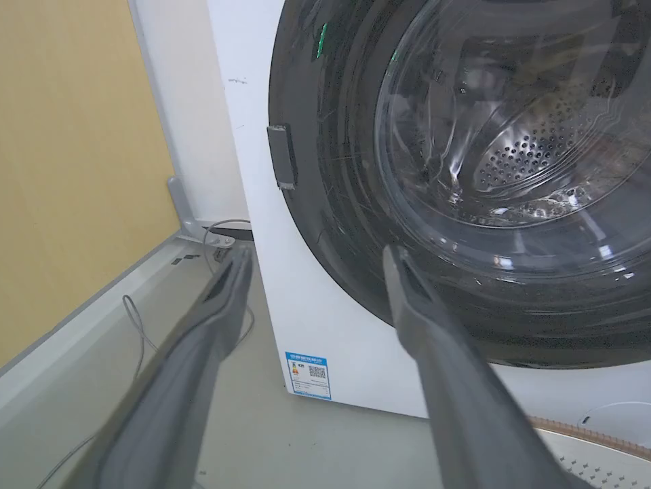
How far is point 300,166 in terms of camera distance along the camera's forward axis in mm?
318

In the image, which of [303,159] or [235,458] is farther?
[235,458]

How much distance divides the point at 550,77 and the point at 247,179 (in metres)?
0.31

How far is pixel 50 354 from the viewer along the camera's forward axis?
0.73m

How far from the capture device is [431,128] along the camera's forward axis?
33.3cm

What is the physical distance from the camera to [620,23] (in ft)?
0.81

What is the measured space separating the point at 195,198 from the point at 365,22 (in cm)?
93.9

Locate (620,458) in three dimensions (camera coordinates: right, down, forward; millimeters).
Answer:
(338, 245, 362)

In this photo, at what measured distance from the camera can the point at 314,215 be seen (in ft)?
1.13

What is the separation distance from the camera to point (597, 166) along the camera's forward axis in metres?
0.32

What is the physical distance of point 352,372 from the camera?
51.2 cm

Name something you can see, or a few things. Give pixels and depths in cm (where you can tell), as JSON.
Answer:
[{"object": "door", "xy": [335, 204], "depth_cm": 34.0}, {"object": "hinge block", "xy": [283, 157], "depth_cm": 31.0}, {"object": "glass bowl", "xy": [538, 136]}]

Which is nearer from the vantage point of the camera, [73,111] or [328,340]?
[328,340]

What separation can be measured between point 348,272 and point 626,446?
37.3 centimetres

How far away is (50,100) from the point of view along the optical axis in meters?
0.65

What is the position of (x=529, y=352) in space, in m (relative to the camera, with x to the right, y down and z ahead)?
(0.221, 0.118, 0.356)

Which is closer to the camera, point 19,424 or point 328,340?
point 328,340

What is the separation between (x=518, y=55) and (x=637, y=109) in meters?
0.12
